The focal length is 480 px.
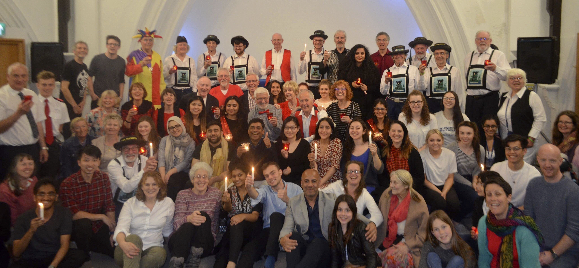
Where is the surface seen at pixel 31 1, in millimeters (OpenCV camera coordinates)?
(-3726, -1911, 6973)

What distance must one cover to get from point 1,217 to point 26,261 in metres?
0.38

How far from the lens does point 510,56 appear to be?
6.80 metres

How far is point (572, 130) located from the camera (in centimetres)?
448

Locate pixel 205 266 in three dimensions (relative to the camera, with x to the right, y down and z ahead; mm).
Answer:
(-681, 1073, 3895)

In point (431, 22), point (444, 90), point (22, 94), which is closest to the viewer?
point (22, 94)

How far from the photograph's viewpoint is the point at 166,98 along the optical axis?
5191 mm

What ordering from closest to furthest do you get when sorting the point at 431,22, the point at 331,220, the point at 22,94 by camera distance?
the point at 331,220
the point at 22,94
the point at 431,22

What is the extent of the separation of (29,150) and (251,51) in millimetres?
4824

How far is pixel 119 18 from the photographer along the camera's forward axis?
24.0ft

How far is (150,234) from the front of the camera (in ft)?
12.6

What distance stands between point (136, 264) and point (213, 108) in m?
2.02

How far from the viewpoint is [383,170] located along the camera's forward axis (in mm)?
4465

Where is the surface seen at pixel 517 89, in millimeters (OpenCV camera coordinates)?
(2389, -466, 5055)

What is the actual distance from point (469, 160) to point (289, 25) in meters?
4.97

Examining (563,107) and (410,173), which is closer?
(410,173)

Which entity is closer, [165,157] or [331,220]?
[331,220]

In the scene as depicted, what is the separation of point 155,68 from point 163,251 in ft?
9.57

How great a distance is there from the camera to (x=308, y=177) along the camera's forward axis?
387cm

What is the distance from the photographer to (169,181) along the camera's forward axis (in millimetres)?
4633

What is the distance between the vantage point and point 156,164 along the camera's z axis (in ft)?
14.2

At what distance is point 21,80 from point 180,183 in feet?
5.67

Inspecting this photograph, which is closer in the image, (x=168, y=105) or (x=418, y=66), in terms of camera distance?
(x=168, y=105)
